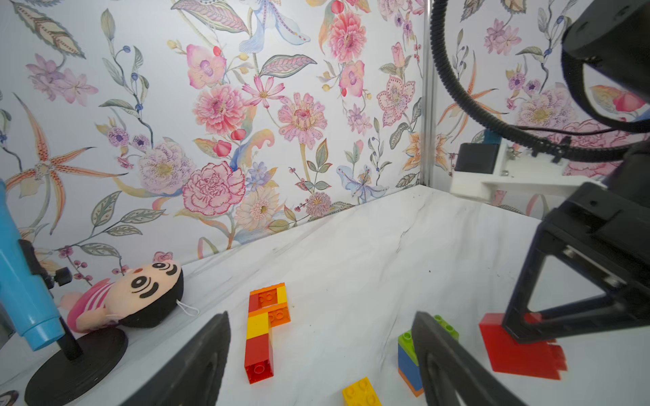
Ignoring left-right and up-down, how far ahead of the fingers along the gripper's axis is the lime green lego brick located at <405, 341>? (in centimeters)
10.3 centimeters.
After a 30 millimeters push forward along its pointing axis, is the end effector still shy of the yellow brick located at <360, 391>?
Yes.
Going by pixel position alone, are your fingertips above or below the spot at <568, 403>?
Above.
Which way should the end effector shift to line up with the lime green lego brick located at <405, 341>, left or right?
Right.
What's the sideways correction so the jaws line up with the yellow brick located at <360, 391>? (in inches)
Right: 1.6 inches.
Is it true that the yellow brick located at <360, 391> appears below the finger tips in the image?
Yes.
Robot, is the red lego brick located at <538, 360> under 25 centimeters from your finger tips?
Yes.
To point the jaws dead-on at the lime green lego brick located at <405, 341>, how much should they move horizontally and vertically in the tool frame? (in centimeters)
Right: 9.7 centimeters / down: 17.2 centimeters.
